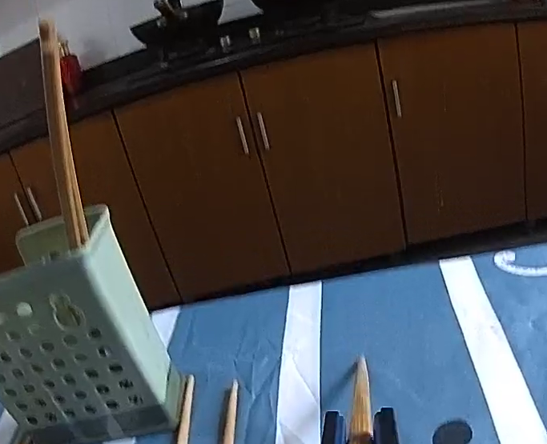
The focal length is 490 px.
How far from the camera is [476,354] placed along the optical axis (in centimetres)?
29.1

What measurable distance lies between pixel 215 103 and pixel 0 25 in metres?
1.20

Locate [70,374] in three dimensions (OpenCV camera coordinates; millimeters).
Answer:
(-130, 88, 280)

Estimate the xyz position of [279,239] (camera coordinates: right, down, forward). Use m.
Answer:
(0.017, 0.052, 1.489)

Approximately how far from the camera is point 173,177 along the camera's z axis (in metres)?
1.41

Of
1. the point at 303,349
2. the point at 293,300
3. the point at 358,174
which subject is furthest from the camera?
the point at 358,174

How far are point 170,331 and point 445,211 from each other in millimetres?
1206

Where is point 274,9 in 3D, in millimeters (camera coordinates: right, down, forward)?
(-19, -661, 1436)

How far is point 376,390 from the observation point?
0.944 ft

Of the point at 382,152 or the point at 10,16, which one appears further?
the point at 10,16

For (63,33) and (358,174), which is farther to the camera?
(63,33)

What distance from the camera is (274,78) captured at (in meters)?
1.29

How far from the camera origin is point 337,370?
1.028 ft

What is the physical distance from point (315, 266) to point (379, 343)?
120.6 cm

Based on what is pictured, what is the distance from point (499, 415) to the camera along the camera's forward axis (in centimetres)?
24.1

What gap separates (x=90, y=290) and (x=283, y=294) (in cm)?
19.4

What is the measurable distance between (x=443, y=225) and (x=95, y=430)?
1329 mm

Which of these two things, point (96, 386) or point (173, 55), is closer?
point (96, 386)

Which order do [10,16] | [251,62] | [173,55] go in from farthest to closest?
[10,16]
[173,55]
[251,62]

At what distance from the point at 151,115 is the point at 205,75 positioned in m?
0.18

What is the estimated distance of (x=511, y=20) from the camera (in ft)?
3.88

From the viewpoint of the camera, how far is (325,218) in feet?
4.79

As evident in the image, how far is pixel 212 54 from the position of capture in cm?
139.5
